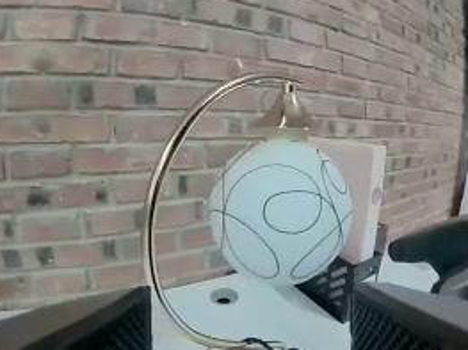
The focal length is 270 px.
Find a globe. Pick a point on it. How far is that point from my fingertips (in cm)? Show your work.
Where the fingertips would meet: at (265, 283), depth: about 11.0 cm
Globe: at (280, 212), depth: about 18.9 cm
Ahead = object depth - fingertip depth = 18.9 - 11.0 = 7.9 cm
Right of the fingertips: about 1.6 cm
Down from the fingertips: about -1.6 cm
Distance = sqrt(ahead^2 + right^2 + down^2) = sqrt(7.9^2 + 1.6^2 + (-1.6)^2) = 8.2 cm
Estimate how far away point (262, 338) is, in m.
0.406
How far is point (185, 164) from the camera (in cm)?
51.8
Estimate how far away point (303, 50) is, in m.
0.607
